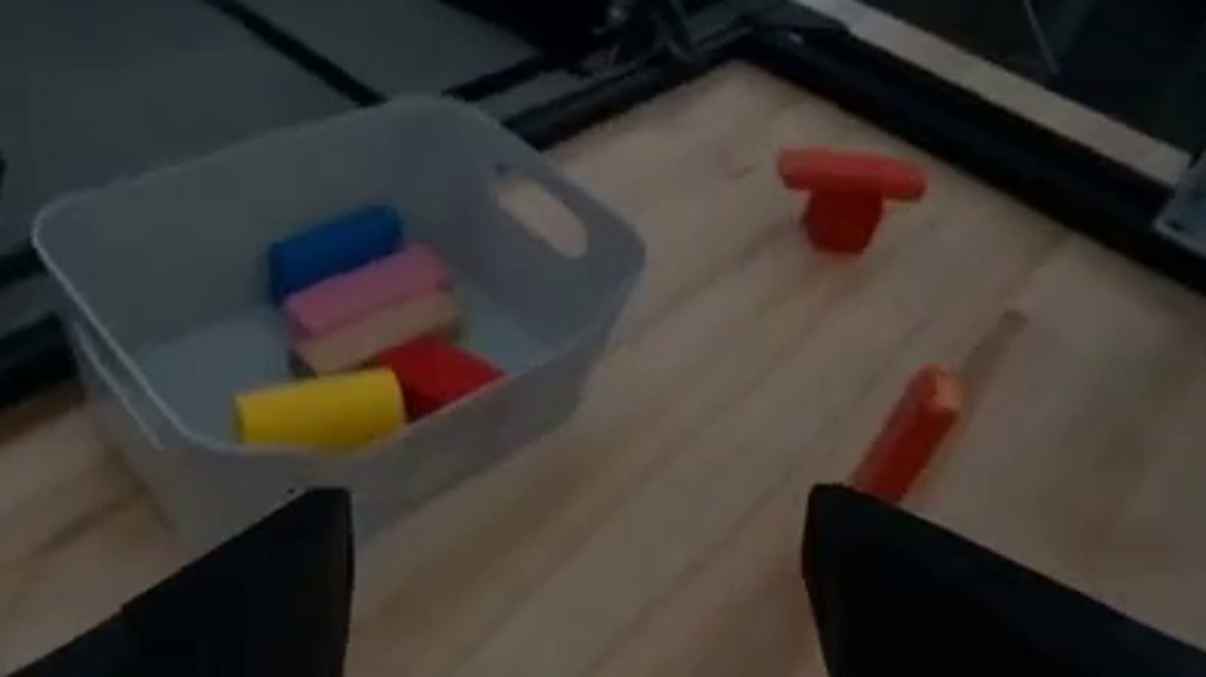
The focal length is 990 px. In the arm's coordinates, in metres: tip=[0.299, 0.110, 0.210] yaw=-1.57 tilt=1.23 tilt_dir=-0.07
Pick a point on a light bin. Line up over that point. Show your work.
Light bin: at (341, 301)
Going straight down, the gripper lands: below the image
Error right in the image ≈ -0.044 m
Error up in the image ≈ 0.267 m
Image right, in the arm's axes = (cos(yaw), sin(yaw)) = (cos(-1.57), sin(-1.57)) = (0.001, -1.000)
Image up, in the arm's axes = (-sin(yaw), cos(yaw)) = (1.000, 0.001)
Move = error right × image right + error up × image up = -0.044 × (0.001, -1.000) + 0.267 × (1.000, 0.001) = (0.267, 0.044) m
Target = tip + move = (0.299, 0.110) + (0.267, 0.044) = (0.566, 0.154) m
Distance to move = √(0.267² + 0.044²) = 0.271 m
Lined up before moving (within 0.02 m)? 0.271 ≥ 0.02, so no
